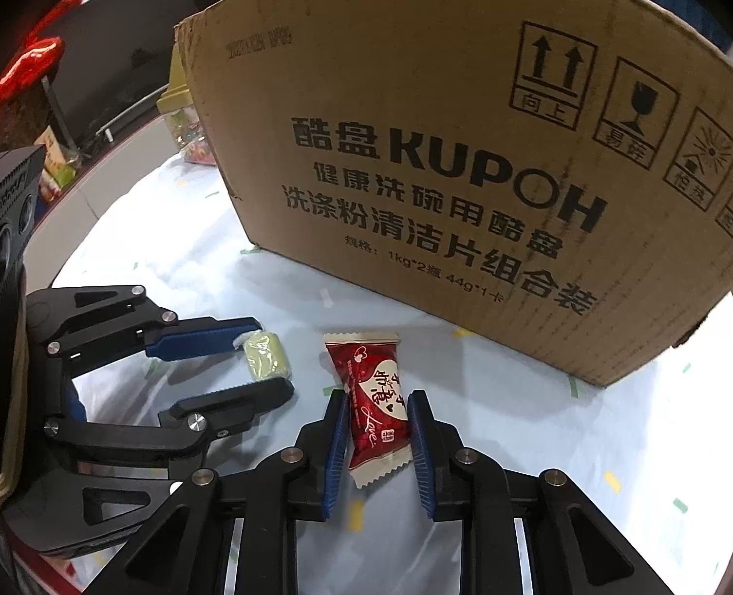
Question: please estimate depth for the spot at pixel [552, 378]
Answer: ~5 inches.

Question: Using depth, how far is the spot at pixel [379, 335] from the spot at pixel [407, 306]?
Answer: ~1 inch.

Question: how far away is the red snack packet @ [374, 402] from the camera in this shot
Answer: ~4 inches.

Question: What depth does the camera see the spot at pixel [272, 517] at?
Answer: ~2 inches.

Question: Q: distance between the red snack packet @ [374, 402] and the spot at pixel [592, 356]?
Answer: ~4 inches.

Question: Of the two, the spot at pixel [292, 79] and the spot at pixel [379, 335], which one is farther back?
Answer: The spot at pixel [379, 335].

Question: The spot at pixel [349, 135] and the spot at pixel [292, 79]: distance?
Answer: ~1 inch.

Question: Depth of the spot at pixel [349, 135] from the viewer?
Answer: ~3 inches.

